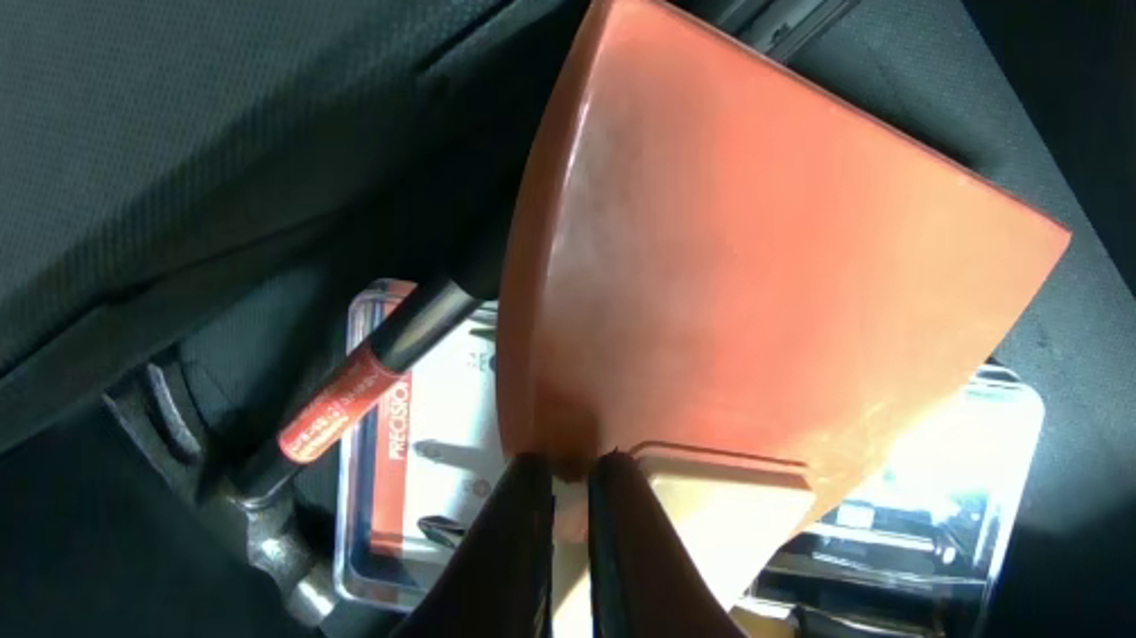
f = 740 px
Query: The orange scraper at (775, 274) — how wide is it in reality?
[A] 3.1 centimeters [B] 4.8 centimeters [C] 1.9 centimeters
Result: [B]
